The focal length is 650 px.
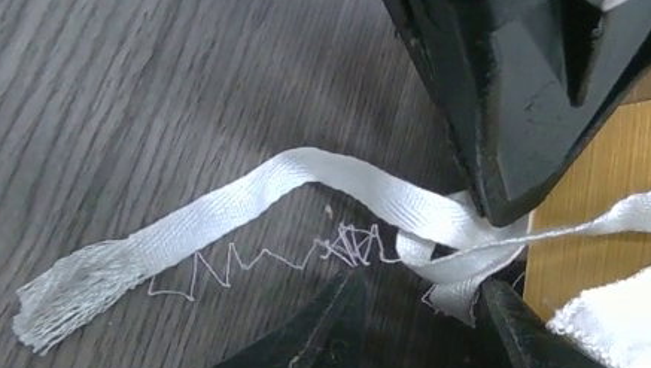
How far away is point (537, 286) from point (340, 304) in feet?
0.173

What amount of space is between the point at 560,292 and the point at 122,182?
3.79 inches

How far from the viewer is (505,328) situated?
100mm

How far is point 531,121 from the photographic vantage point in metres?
0.116

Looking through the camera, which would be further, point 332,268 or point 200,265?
point 332,268

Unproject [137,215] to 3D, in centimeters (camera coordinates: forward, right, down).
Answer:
(14.1, -3.8, 0.7)

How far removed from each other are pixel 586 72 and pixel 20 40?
104mm

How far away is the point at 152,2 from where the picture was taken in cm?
14.8

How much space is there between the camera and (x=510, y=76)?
103 mm

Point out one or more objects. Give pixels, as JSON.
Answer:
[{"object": "white tie", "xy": [243, 188]}]

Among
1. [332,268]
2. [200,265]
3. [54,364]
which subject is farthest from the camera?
[332,268]

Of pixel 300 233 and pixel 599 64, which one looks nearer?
pixel 599 64

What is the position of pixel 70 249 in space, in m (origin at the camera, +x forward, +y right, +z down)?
(0.132, -0.048, 0.013)

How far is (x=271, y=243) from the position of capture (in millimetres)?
161

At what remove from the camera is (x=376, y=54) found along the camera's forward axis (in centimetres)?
19.0

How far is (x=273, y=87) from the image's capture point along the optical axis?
166mm

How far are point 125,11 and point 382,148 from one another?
0.077m

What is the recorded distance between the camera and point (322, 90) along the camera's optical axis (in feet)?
0.578
